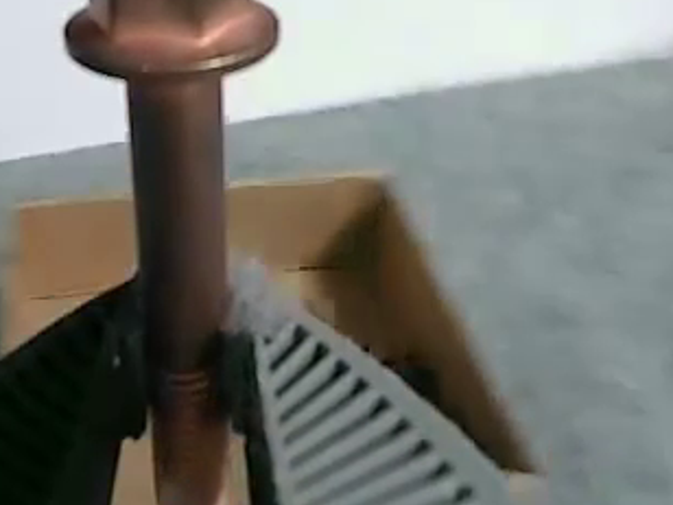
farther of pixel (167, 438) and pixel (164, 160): Pixel (167, 438)
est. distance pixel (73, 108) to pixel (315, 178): 0.138 meters
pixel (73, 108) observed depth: 0.462 meters
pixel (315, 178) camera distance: 0.402 meters
